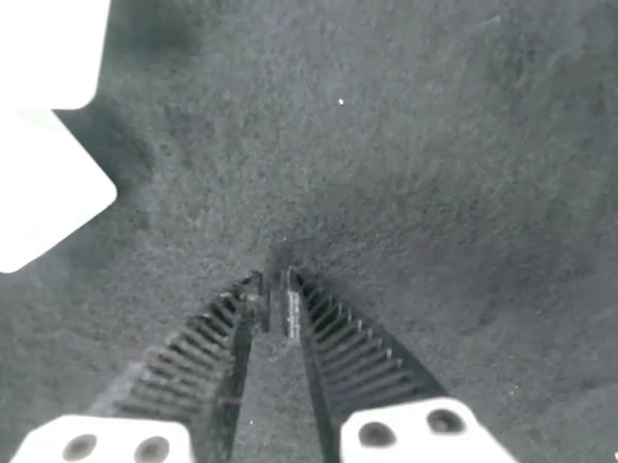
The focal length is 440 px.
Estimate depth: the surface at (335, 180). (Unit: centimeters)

11.7 centimeters

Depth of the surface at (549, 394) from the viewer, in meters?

0.141 meters

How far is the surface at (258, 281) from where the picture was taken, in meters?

0.121 meters

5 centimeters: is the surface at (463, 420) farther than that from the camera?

Yes

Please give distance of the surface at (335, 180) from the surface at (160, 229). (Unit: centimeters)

5.0 centimeters

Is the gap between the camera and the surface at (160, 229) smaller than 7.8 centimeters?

No

